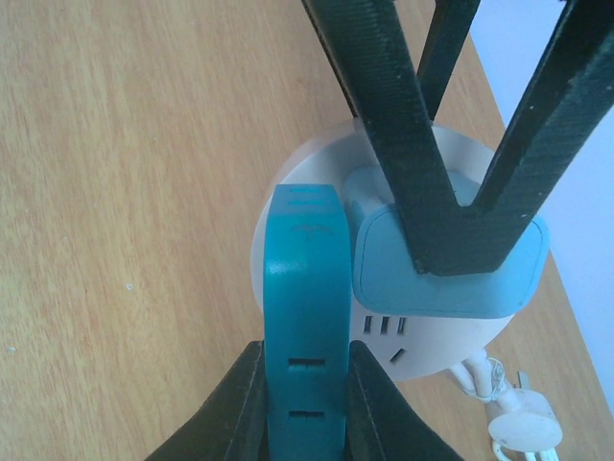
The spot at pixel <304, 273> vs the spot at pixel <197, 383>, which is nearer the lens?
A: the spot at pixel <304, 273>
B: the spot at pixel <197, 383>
A
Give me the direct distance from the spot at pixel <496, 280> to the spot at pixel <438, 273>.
0.6 inches.
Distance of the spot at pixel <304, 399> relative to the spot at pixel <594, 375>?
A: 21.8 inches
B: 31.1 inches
A
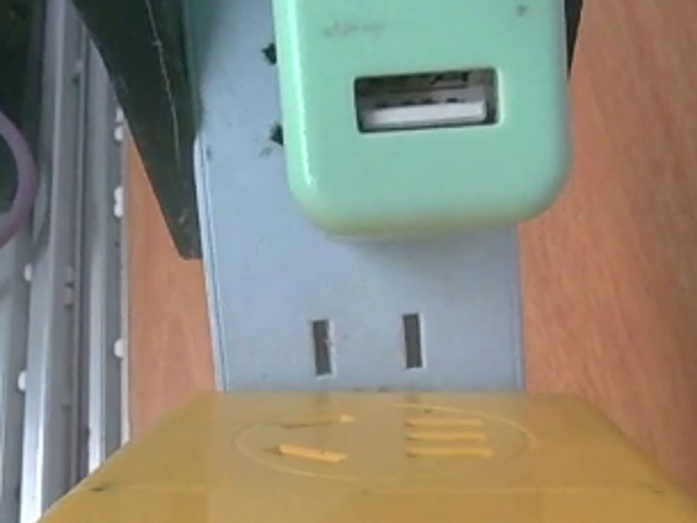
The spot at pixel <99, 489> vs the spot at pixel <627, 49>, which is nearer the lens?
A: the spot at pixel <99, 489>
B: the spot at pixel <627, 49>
A
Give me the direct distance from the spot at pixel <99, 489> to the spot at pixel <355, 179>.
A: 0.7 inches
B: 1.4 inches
B
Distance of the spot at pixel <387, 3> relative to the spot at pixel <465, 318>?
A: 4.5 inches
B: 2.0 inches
B
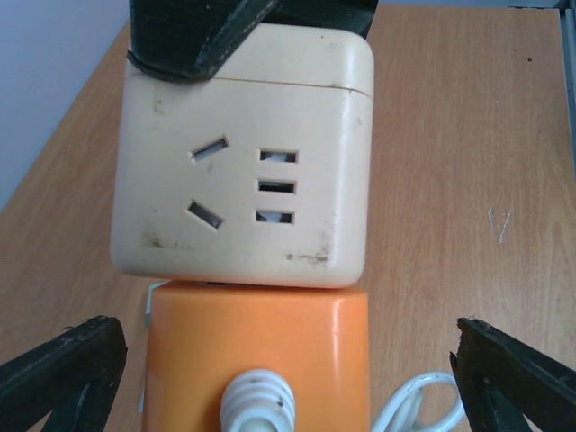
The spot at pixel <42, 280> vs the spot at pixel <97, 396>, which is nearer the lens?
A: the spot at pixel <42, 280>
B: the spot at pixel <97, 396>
B
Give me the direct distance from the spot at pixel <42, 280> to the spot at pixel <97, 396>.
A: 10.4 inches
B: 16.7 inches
B
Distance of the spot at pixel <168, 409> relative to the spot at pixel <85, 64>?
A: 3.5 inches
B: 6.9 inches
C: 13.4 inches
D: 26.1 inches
D
